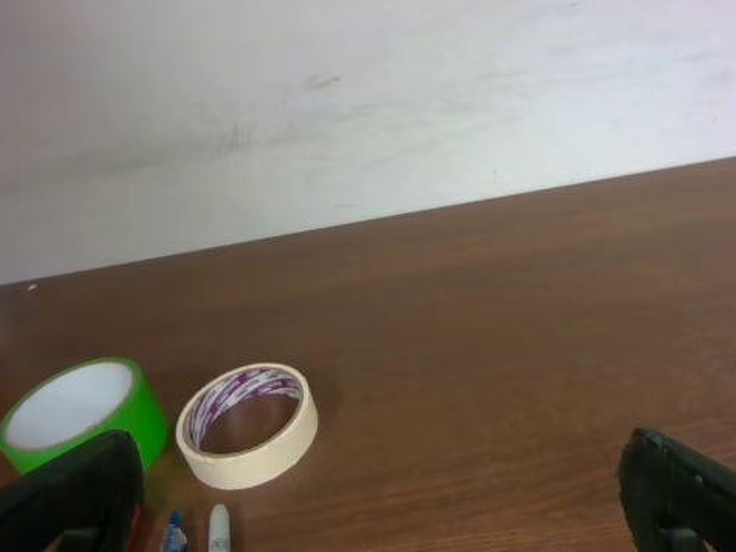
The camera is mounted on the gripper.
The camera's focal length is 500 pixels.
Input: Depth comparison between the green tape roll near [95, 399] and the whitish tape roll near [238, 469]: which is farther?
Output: the green tape roll
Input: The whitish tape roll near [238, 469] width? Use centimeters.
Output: about 8 cm
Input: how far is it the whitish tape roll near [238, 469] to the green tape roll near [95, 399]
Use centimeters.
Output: about 14 cm
